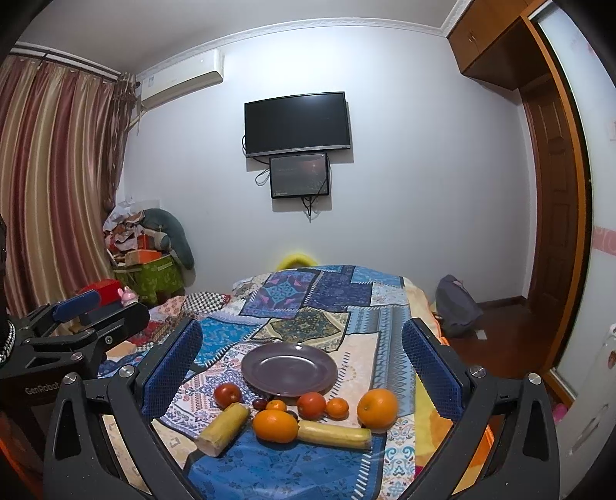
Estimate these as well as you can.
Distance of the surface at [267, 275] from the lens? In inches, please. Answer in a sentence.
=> The surface at [267, 275] has a depth from the camera of 38.6 inches.
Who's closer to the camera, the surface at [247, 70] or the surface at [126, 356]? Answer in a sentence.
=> For the surface at [247, 70] versus the surface at [126, 356], closer to the camera is the surface at [126, 356].
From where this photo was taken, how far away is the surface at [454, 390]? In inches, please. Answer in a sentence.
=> The camera depth at the surface at [454, 390] is 2.5 inches.
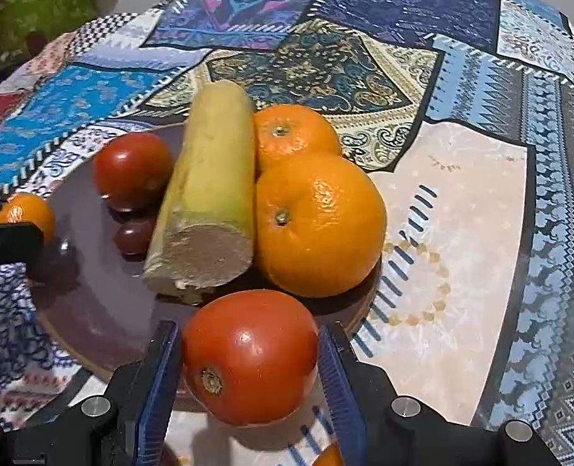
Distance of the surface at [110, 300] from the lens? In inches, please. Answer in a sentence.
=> The surface at [110, 300] has a depth from the camera of 7.1 inches.
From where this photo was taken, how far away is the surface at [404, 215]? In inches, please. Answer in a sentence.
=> The camera depth at the surface at [404, 215] is 8.7 inches.
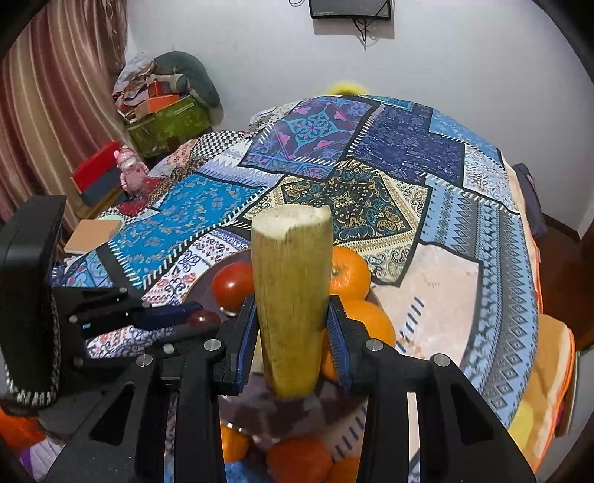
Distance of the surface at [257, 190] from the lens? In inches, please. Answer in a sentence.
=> The surface at [257, 190] has a depth from the camera of 14.7 inches.
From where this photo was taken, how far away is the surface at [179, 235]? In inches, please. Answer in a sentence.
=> The camera depth at the surface at [179, 235] is 11.9 inches.
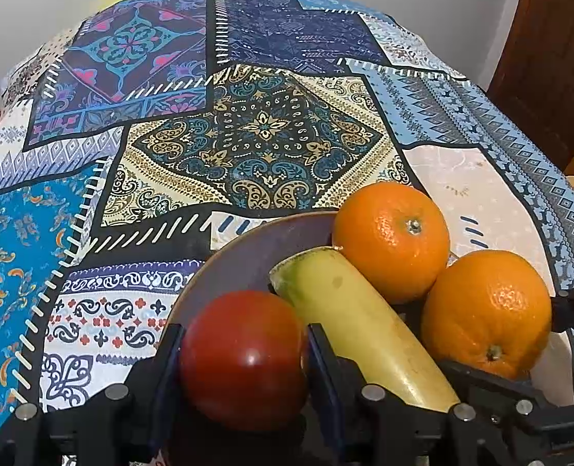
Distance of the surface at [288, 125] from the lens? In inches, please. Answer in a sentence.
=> The surface at [288, 125] has a depth from the camera of 9.4 inches.
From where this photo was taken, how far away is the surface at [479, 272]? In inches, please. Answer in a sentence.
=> The camera depth at the surface at [479, 272] is 4.8 inches.
